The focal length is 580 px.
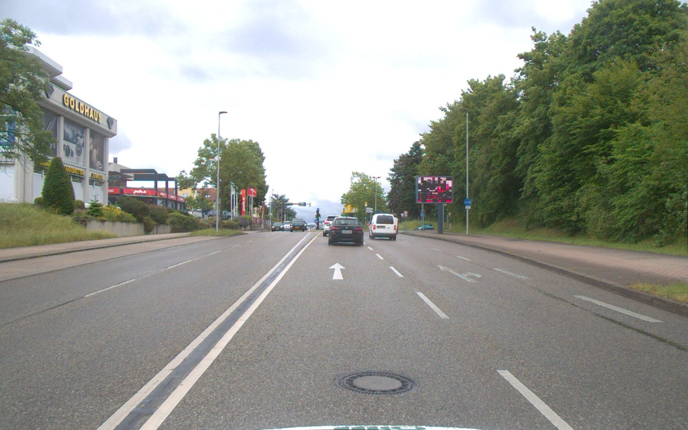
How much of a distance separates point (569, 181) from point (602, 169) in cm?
532

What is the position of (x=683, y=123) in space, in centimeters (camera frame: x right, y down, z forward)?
(1383, -347, 2393)

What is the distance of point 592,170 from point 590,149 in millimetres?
3384

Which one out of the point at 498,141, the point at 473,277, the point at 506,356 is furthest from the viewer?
the point at 498,141

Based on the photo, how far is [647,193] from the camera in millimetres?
26647

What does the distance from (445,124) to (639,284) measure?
190 ft

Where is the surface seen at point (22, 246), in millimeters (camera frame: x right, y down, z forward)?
(-14448, 1469, 25536)

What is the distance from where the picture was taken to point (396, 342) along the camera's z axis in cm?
707

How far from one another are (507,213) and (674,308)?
48.0 m

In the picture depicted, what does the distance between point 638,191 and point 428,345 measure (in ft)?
78.3

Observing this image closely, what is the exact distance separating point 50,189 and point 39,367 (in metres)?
35.7

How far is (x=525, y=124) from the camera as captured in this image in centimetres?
4142

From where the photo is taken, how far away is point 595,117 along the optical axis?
1257 inches

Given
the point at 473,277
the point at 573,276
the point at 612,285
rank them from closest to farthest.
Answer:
the point at 612,285, the point at 473,277, the point at 573,276

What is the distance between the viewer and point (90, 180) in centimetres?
5170

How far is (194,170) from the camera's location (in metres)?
54.4

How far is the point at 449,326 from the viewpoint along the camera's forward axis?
27.4 feet

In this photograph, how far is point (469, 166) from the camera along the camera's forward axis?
56.8 metres

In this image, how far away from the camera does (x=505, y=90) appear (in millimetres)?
49978

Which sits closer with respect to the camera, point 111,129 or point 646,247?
point 646,247

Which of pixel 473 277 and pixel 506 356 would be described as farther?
pixel 473 277

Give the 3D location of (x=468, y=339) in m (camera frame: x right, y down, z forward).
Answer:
(1.53, 1.57, 7.46)

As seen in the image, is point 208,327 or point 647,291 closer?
point 208,327
